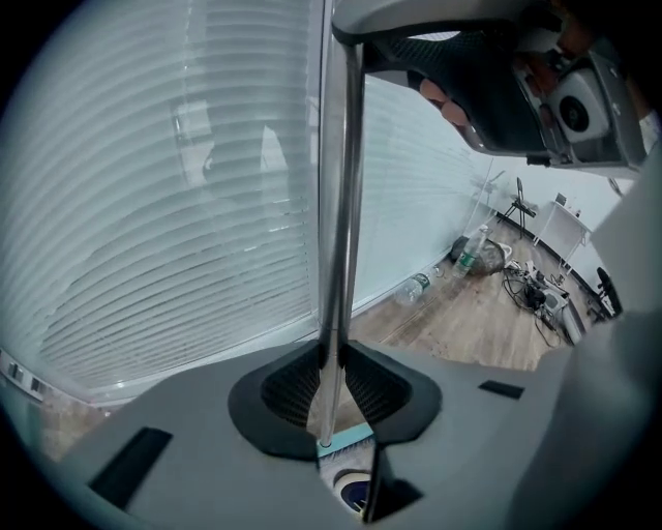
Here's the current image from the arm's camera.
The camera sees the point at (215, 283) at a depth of 10.2 inches.
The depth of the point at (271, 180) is 8.5 inches.
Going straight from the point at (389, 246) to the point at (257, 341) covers 19.8 inches.
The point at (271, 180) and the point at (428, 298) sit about 30.9 inches from each other.
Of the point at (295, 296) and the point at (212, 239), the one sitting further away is the point at (295, 296).
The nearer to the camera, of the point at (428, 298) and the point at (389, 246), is the point at (389, 246).
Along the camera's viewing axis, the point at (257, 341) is 16.5 inches out.
